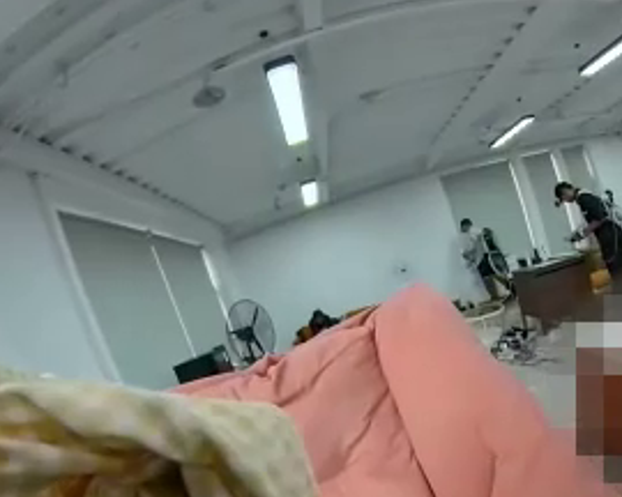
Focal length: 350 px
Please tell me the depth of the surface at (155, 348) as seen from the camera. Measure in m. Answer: ~2.959 m.
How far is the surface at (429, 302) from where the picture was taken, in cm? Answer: ~57.4 cm.
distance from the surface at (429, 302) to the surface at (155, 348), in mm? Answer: ~3006 mm.
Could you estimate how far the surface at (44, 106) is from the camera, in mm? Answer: ~1946 mm.
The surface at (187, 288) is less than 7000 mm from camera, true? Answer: Yep.
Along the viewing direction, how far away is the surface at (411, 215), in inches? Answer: ~215.5 in.
